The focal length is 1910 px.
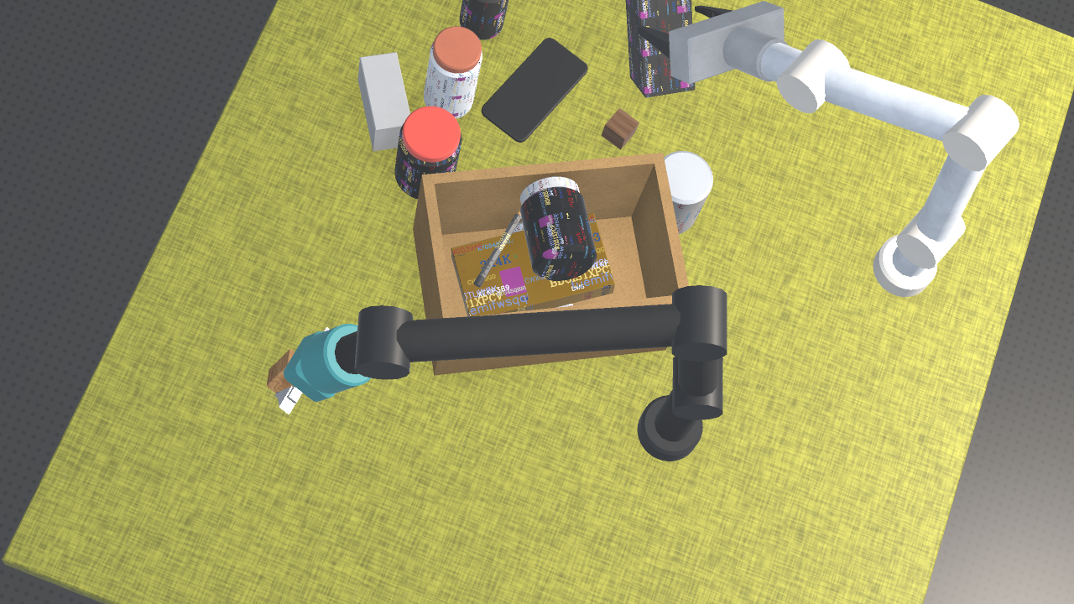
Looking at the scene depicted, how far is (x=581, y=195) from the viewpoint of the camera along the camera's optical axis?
231.1cm

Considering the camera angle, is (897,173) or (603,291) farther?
(897,173)

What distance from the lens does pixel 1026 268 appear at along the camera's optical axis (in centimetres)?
326.2

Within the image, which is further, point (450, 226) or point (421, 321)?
point (450, 226)

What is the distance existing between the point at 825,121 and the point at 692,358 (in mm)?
666

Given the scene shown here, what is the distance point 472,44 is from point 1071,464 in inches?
53.42

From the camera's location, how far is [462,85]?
2.420 metres

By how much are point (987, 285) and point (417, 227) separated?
76.4cm

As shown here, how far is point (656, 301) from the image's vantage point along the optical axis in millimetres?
2278

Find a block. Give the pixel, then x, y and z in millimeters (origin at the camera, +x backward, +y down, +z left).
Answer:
(383, 99), at (-2441, -260, 197)

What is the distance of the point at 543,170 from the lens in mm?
2319

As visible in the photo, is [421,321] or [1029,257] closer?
[421,321]

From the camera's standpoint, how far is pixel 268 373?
2363 millimetres

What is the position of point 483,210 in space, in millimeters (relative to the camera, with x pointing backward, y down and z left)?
(-2400, -115, 67)

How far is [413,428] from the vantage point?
7.749ft

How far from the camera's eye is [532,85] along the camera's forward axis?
254.0cm

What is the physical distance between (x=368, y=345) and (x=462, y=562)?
38.8cm

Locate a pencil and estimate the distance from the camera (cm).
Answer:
[497,250], 233.5 cm

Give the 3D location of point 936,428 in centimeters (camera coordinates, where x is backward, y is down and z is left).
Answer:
(-244.9, 16.2, -51.4)
